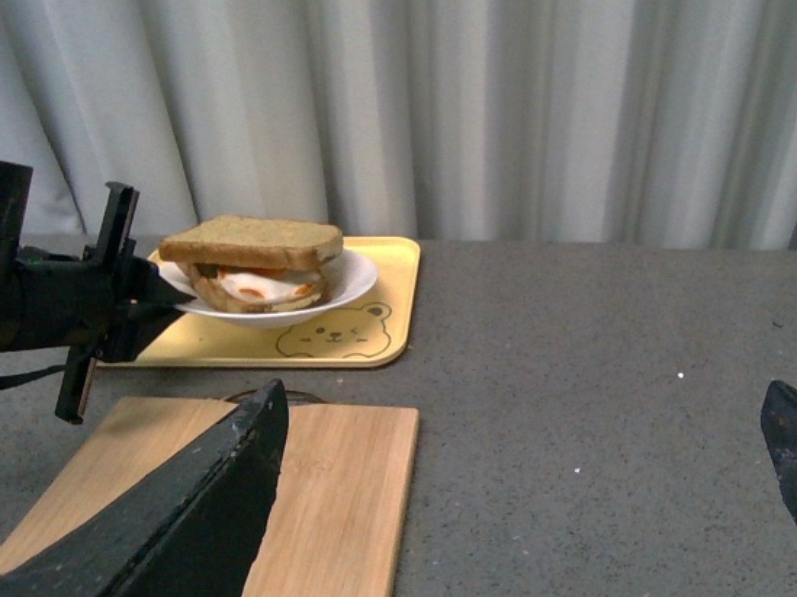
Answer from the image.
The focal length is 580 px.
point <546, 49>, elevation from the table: 22.2 cm
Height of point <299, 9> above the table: 26.8 cm
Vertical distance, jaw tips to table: 26.4 cm
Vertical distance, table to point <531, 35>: 23.8 cm
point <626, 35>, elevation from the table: 24.3 cm
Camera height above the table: 33.4 cm
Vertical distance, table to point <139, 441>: 1.5 cm
